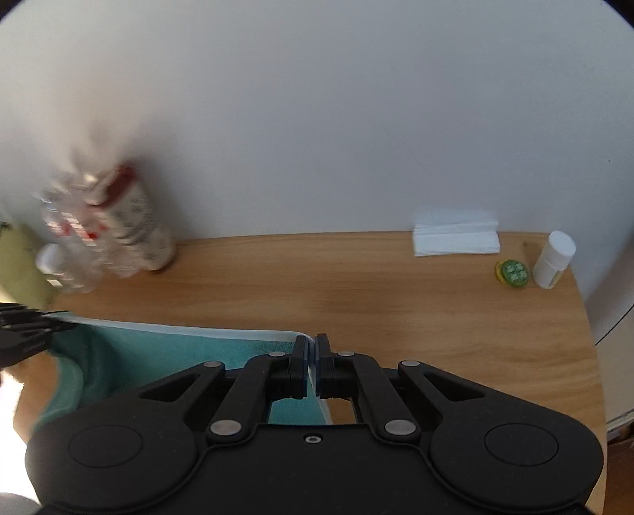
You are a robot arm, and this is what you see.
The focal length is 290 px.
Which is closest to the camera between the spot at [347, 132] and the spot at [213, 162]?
spot at [347, 132]

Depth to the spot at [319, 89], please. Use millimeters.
294

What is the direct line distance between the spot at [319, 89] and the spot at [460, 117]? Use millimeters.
169

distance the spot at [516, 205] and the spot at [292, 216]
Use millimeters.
345

